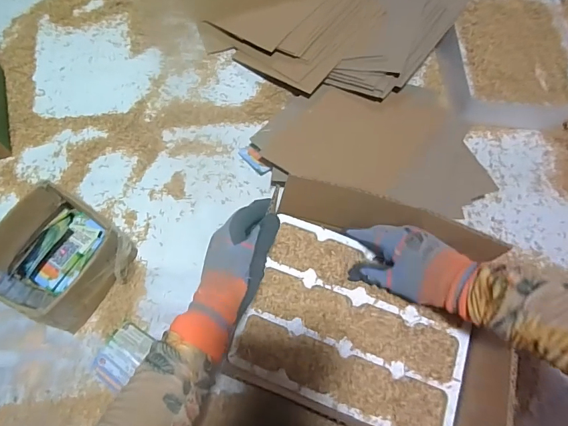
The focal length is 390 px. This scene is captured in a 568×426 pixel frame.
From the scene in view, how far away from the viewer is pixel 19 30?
2.229ft

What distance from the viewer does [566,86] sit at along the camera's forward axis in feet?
2.34

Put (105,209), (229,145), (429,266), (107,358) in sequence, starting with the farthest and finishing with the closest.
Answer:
1. (229,145)
2. (105,209)
3. (107,358)
4. (429,266)

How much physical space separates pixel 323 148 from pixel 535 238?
35.6cm

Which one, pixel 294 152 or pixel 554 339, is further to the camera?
pixel 294 152

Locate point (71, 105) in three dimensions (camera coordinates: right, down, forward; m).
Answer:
(-0.381, -0.191, 0.645)

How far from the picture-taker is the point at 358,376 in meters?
0.46

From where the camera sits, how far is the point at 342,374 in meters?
0.46

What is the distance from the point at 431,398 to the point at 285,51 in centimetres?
55.6

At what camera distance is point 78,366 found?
510 millimetres

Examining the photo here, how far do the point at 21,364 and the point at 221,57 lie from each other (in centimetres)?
59.1

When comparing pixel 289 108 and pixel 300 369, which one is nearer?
pixel 300 369

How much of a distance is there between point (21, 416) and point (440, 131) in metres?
0.73

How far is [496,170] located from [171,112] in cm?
56.2

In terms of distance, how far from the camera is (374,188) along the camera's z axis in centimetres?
60.6

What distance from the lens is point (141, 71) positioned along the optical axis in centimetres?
68.7

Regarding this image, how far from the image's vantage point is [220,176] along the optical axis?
0.63 meters

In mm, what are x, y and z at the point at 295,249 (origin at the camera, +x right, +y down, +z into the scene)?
(10, 42, 487)

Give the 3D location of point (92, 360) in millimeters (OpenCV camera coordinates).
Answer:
(-260, 198, 515)

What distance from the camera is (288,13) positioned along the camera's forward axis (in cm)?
73.5

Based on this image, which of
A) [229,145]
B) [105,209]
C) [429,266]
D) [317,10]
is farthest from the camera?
[317,10]

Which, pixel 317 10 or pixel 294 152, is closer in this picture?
pixel 294 152

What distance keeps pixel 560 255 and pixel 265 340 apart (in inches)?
19.52
